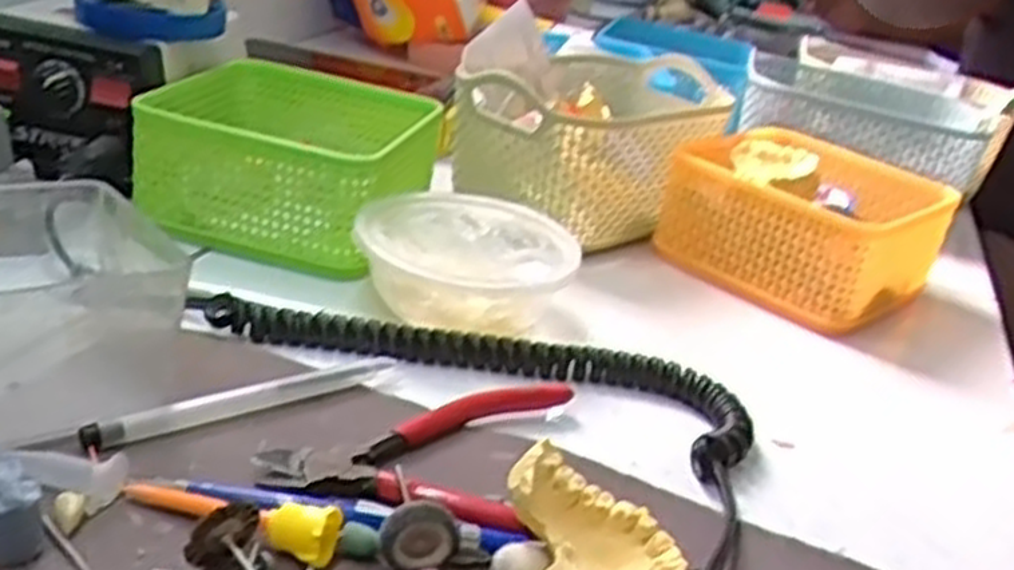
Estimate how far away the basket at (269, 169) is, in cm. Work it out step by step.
Edges: (131, 109), (431, 180)
Real size ≈ 16.7 cm
Apparent size = sqrt((431 - 131)^2 + (180 - 109)^2) = 308 px
Focal length ≈ 1040 px
Distance from the camera = focal length * real size / apparent size = 1040 * 16.7 / 308 = 56.4 cm
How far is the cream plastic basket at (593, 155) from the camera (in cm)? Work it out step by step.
Edges: (454, 119), (730, 119)
Real size ≈ 16.9 cm
Apparent size = 730 - 454 = 276 px
Distance from the camera = focal length * real size / apparent size = 1040 * 16.9 / 276 = 63.7 cm
